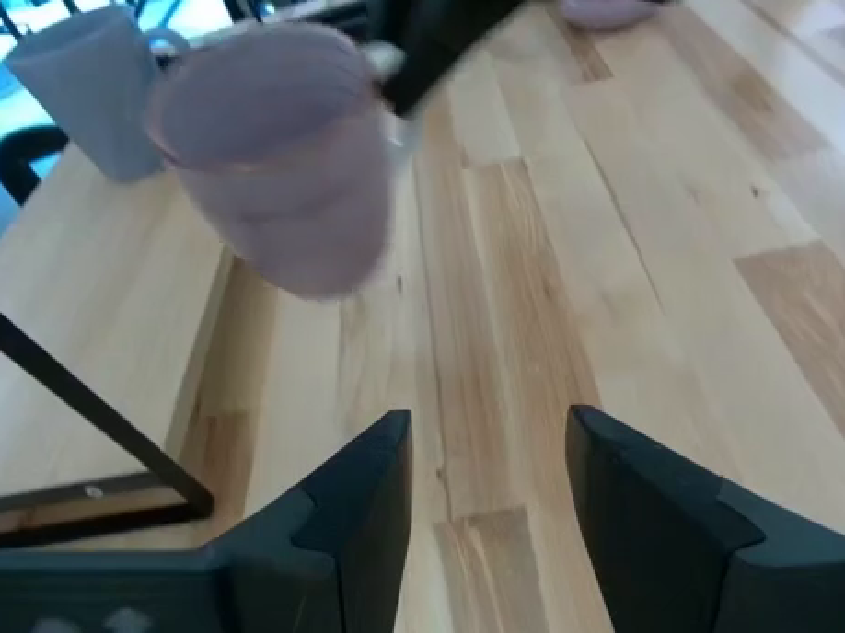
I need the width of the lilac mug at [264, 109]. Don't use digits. seventy-seven millimetres
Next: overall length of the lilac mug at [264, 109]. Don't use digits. one hundred fifteen millimetres
